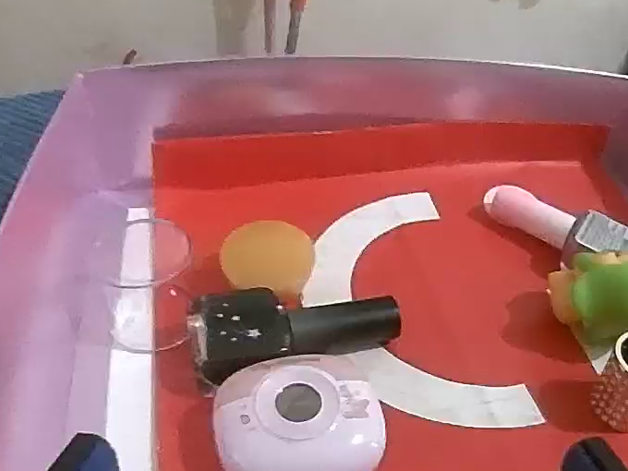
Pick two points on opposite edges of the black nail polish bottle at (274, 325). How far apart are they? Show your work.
True size: about 7.4 cm
Edges: (191, 345), (392, 298)
Size in pixels = sqrt((392 - 191)^2 + (345 - 298)^2) = 206 px
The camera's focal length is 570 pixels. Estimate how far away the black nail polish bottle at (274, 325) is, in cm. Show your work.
Depth = focal length * true size / size in pixels = 570 * 7.4 / 206 = 20.5 cm
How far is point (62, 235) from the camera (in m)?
0.21
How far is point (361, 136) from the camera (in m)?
0.27
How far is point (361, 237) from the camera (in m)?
0.26
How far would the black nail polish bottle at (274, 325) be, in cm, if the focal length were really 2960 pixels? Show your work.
Depth = focal length * true size / size in pixels = 2960 * 7.4 / 206 = 106.3 cm
